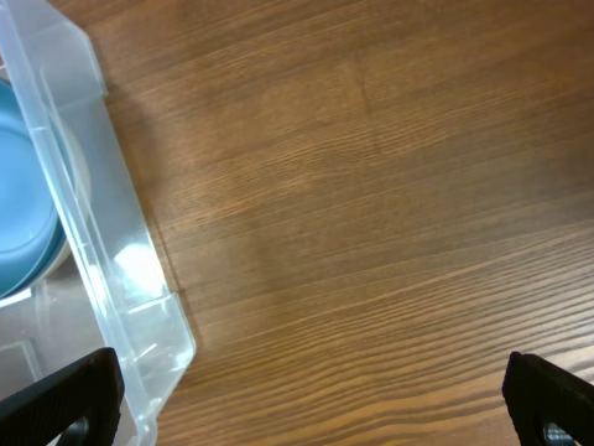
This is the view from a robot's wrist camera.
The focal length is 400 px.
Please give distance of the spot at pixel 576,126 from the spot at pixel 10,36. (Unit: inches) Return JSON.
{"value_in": 17.5}
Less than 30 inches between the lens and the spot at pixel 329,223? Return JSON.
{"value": true}
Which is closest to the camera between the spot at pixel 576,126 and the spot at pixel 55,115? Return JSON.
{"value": "spot at pixel 55,115"}
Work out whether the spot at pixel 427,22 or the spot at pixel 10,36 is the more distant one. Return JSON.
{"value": "spot at pixel 427,22"}
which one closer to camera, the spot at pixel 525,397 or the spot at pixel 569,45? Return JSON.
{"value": "spot at pixel 525,397"}
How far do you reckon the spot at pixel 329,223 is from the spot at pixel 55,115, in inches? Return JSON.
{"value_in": 9.2}
